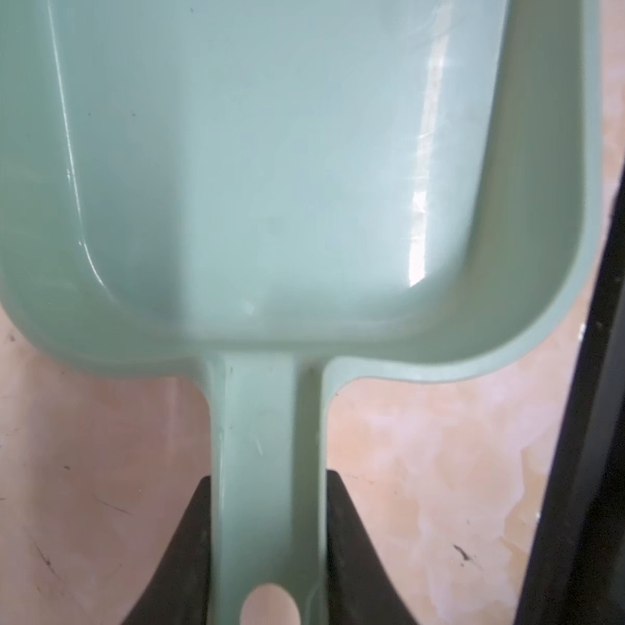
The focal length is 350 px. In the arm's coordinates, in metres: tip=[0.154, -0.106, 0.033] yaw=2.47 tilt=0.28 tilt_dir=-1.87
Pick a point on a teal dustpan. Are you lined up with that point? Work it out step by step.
Teal dustpan: at (273, 162)
Spot straight below the gripper: (259, 501)
Error right in the picture ≈ 0.001 m
Error up in the picture ≈ 0.086 m
Picture right, in the arm's axes = (cos(yaw), sin(yaw)) = (cos(2.47), sin(2.47)) = (-0.783, 0.622)
Picture up, in the arm's axes = (-sin(yaw), cos(yaw)) = (-0.622, -0.783)
Move = error right × picture right + error up × picture up = 0.001 × (-0.783, 0.622) + 0.086 × (-0.622, -0.783) = (-0.054, -0.067) m
Target = tip + move = (0.154, -0.106) + (-0.054, -0.067) = (0.100, -0.173) m
Distance to move = √((-0.054)² + (-0.067)²) = 0.086 m
Lined up (within 0.02 m)? 0.086 ≥ 0.02, so no
